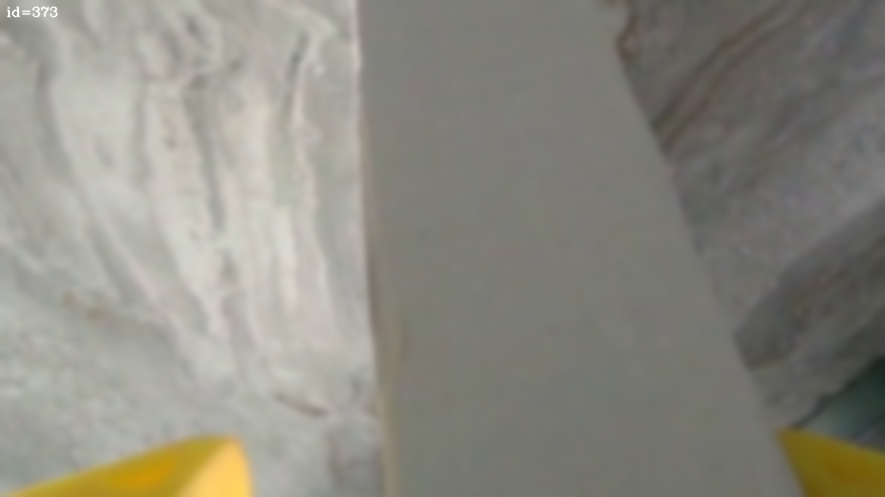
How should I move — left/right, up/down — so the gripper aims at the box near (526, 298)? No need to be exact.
right: 0 centimeters, up: 3 centimeters
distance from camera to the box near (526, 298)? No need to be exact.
approx. 7 centimeters
